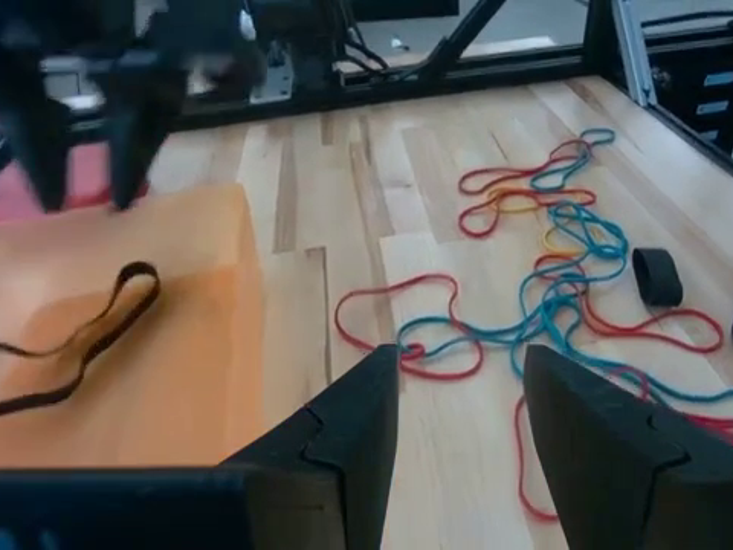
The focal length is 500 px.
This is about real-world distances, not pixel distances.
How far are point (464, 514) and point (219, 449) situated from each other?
136 millimetres

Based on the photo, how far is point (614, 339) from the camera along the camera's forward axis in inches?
11.51

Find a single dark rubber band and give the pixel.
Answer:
(54,355)

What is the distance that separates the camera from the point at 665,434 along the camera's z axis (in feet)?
0.204

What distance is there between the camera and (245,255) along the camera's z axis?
412mm

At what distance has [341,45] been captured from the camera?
1.977 feet

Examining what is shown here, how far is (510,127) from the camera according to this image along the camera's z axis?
524 mm

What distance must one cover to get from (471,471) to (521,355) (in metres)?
0.082

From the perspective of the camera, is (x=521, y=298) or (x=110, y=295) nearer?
(x=521, y=298)

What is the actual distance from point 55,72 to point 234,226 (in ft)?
0.494

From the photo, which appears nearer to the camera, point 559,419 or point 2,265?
point 559,419

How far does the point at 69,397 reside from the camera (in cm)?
32.1

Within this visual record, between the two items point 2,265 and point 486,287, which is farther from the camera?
point 2,265

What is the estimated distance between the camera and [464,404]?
276 mm

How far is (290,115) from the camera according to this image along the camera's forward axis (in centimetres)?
61.8

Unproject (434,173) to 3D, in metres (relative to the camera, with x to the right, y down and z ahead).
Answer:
(0.066, -0.097, 0.472)

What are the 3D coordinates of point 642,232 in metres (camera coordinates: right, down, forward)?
(0.215, -0.033, 0.364)

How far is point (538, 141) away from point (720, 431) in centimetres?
34.1
